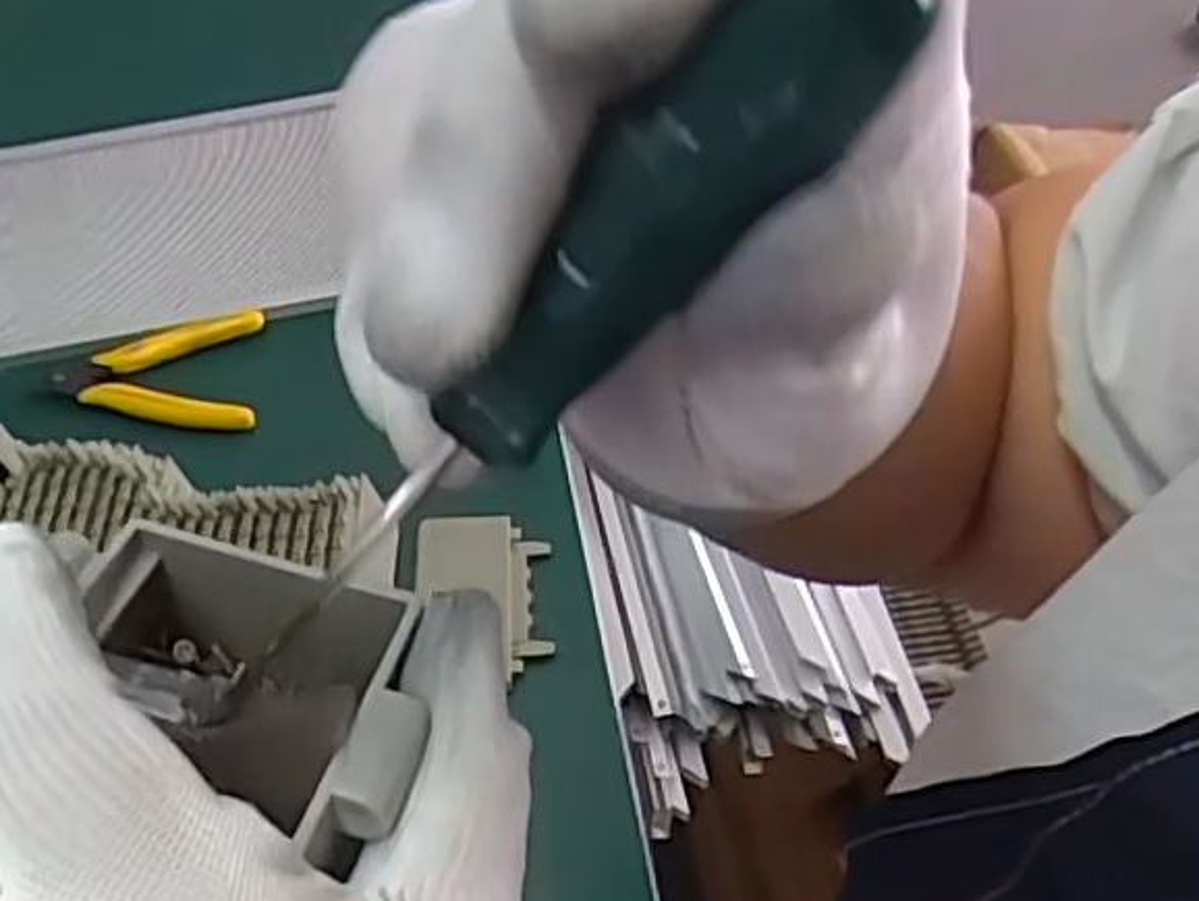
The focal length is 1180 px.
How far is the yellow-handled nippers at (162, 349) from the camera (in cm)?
60.7
